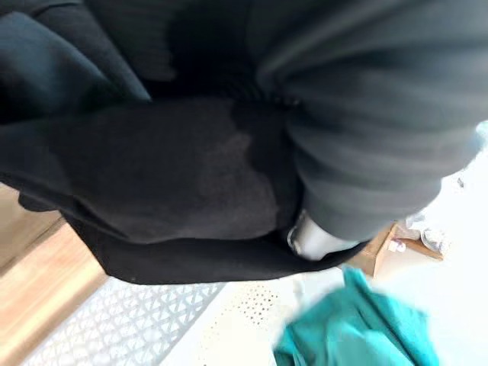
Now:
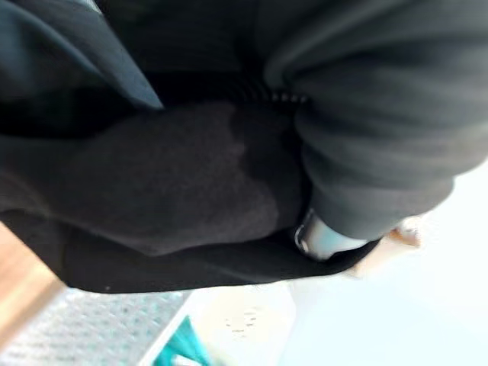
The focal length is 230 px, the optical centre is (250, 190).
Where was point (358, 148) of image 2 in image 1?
on the gripper
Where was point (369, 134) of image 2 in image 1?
on the gripper
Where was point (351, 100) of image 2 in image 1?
on the gripper
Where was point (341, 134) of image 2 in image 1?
on the gripper
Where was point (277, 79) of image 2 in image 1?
on the gripper
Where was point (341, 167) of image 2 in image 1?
on the gripper
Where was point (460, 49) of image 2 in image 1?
on the gripper
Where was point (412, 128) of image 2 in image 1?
on the gripper
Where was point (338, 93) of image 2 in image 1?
on the gripper
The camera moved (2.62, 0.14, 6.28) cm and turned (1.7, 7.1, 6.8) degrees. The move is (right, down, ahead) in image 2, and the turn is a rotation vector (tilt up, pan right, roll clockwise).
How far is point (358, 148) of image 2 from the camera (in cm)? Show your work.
In image 1: it moves with the camera, so can't triangulate
Depth ~ 6.5 cm
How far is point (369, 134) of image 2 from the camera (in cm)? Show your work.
In image 1: it moves with the camera, so can't triangulate
Depth ~ 6.2 cm
